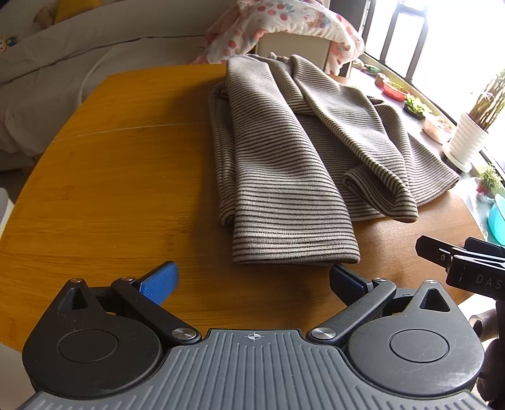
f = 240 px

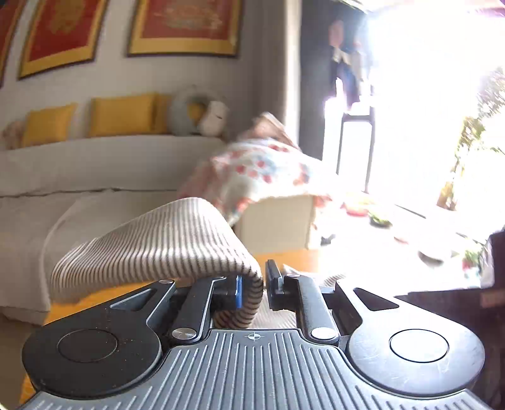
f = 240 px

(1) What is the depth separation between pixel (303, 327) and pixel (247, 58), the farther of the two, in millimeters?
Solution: 1196 mm.
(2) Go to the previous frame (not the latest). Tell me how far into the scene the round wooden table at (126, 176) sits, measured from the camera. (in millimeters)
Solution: 207 mm.
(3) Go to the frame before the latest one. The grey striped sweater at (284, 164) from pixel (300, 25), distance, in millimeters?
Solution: 584 mm.
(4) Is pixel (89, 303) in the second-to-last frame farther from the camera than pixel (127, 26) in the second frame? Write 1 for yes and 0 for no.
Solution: 0
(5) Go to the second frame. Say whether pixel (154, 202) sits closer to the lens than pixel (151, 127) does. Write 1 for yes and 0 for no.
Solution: 1
